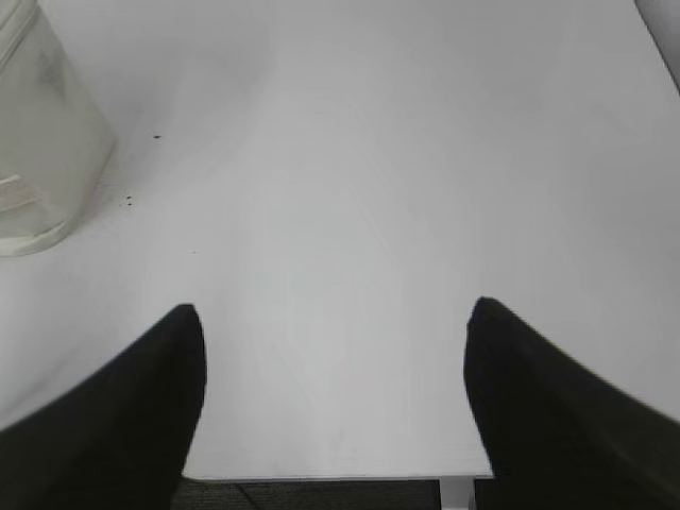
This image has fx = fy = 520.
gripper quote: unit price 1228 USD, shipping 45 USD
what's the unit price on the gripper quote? The unit price is 1228 USD.
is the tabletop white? Yes, the tabletop is white.
Measure the sideways offset of the point at (x=38, y=139) from the jaws. I need it in centimetres. A rough figure will do. Reply in plain English. Relative to the jaws, the side-to-side position of the point at (x=38, y=139) is 19 cm left.
How far ahead of your fingertips is the point at (x=38, y=139), counting only the way the gripper faces, in centimetres? A rough figure will do. Reply in plain English. The gripper's remaining advance to be level with the point at (x=38, y=139) is 24 cm.
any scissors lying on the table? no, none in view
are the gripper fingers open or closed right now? open, spread apart
